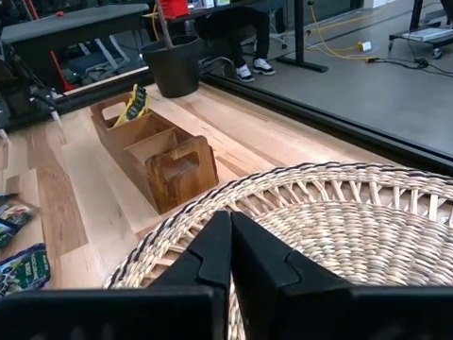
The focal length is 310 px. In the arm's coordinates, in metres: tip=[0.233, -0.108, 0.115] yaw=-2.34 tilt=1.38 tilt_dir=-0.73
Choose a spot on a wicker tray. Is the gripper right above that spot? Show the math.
Wicker tray: at (350, 227)
Spot straight below the gripper: below the image
Gap right in the image ≈ 0.090 m
Gap up in the image ≈ 0.112 m
Image right, in the arm's axes = (cos(yaw), sin(yaw)) = (cos(-2.34), sin(-2.34)) = (-0.696, -0.718)
Image up, in the arm's axes = (-sin(yaw), cos(yaw)) = (0.718, -0.696)
Move = gap right × image right + gap up × image up = 0.090 × (-0.696, -0.718) + 0.112 × (0.718, -0.696) = (0.018, -0.143) m
Goal = tip + move = (0.233, -0.108) + (0.018, -0.143) = (0.251, -0.251) m
Distance to move = √(0.018² + (-0.143)²) = 0.144 m
Lined up (within 0.02 m)? 0.144 ≥ 0.02, so no
